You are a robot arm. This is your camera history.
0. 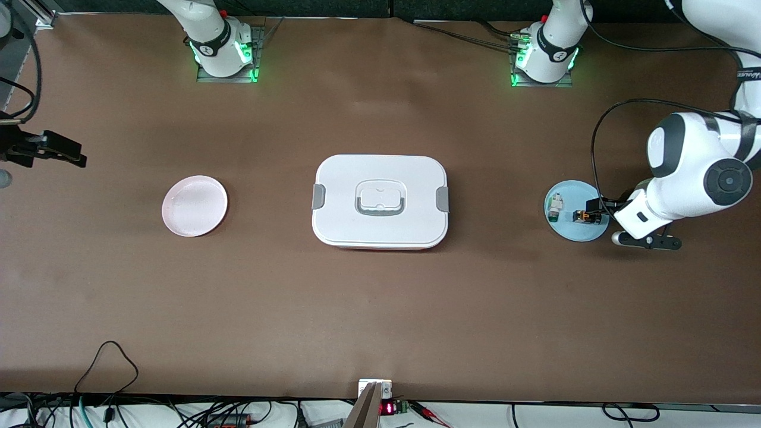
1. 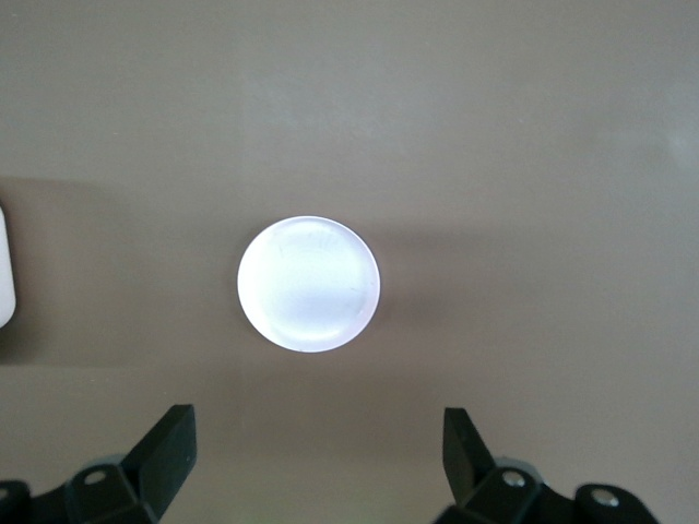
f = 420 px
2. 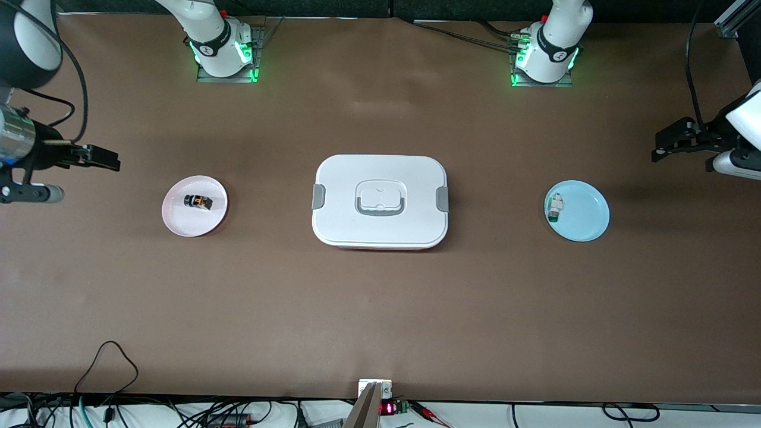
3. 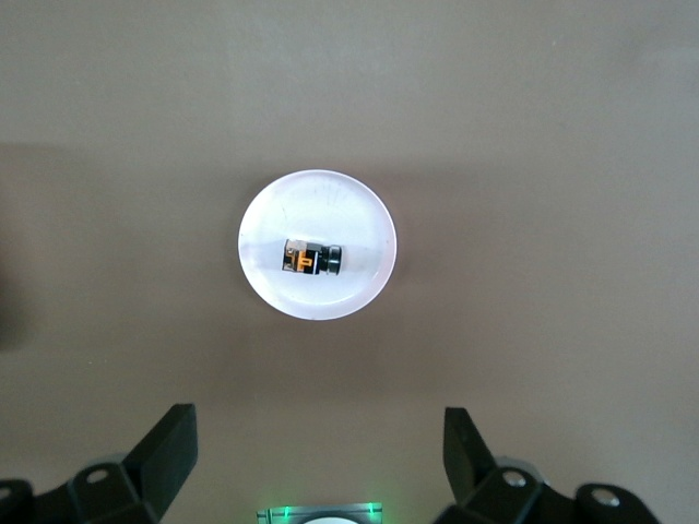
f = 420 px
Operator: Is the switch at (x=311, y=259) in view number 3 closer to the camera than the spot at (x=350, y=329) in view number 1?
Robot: Yes.
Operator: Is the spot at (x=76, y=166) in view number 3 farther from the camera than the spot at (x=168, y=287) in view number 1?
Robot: No.
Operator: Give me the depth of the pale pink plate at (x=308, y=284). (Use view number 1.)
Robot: 22.4 in.
